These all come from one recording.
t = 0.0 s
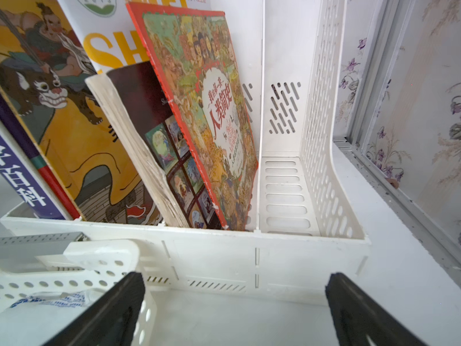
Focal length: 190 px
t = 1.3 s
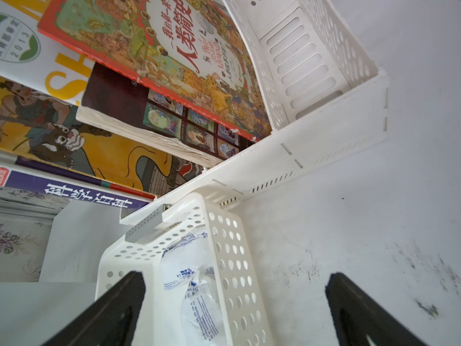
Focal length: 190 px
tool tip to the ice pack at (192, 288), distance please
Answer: Around 15.4 cm
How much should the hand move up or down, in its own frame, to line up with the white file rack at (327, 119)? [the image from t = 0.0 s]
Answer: 3.3 cm up
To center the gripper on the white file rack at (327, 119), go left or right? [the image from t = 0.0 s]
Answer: Right
